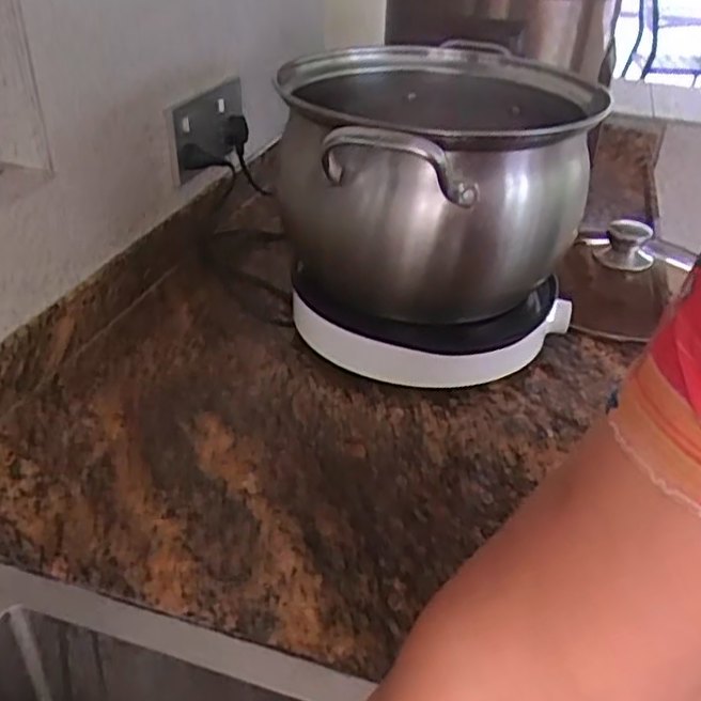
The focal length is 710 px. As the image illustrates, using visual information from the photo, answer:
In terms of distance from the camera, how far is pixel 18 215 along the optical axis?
54.1 centimetres

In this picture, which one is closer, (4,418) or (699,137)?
(4,418)

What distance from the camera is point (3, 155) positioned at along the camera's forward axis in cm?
56.5

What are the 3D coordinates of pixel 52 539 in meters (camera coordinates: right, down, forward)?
(-0.205, 0.130, 0.489)

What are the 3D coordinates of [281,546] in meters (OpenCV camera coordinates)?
(-0.048, 0.137, 0.496)

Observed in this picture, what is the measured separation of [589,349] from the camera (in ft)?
2.338

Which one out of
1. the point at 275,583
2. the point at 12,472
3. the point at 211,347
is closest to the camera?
the point at 275,583

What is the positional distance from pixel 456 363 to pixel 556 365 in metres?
0.142

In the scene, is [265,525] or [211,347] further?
[211,347]

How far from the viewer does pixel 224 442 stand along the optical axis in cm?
57.1

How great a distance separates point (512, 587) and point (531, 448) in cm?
32.7

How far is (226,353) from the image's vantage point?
2.170ft

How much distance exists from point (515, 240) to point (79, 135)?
0.366 metres

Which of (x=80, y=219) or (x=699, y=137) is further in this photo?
(x=699, y=137)

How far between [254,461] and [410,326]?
17.2 cm

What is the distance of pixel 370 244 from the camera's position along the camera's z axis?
62.2 cm

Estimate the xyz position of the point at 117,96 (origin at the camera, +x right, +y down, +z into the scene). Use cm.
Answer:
(-21.9, -23.8, 66.6)

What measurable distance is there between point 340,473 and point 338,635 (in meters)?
0.137

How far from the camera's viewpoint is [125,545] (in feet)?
1.600

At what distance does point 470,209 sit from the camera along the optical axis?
1.750ft

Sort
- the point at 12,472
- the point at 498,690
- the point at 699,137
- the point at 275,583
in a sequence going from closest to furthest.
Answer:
the point at 498,690 → the point at 275,583 → the point at 12,472 → the point at 699,137

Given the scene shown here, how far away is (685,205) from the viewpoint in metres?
1.138

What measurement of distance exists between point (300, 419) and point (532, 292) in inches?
9.30
